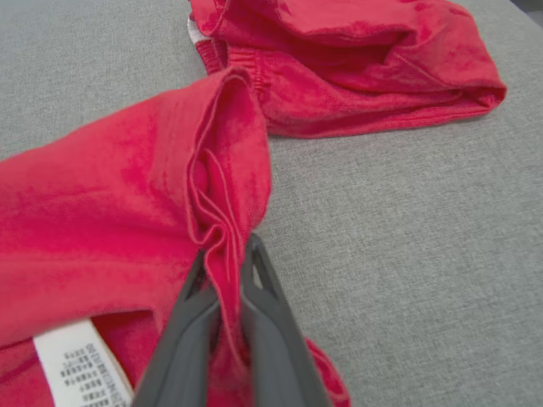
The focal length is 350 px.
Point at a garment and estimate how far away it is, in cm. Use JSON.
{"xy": [319, 13], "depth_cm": 16.5}
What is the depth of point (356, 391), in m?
0.134
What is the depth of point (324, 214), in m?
0.165
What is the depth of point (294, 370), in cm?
6.2
